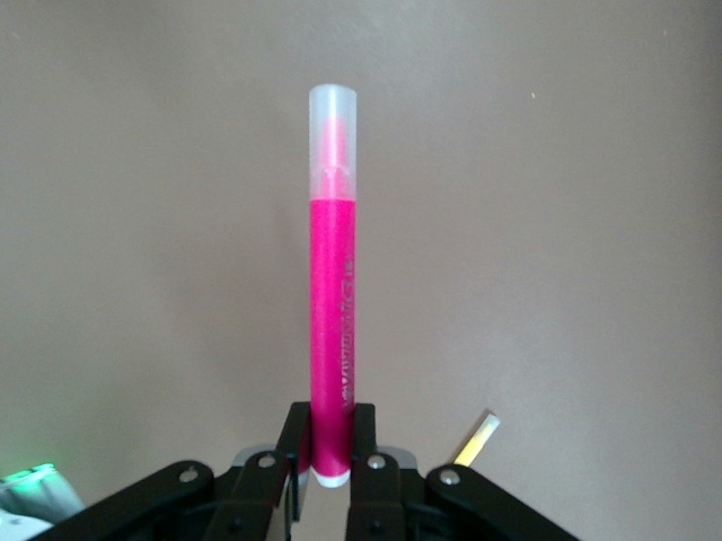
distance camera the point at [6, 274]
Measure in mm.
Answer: 440
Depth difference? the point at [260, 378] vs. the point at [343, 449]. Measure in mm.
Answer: 340
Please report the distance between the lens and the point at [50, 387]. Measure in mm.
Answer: 473
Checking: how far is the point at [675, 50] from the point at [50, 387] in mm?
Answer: 723
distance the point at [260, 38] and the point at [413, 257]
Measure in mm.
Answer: 251
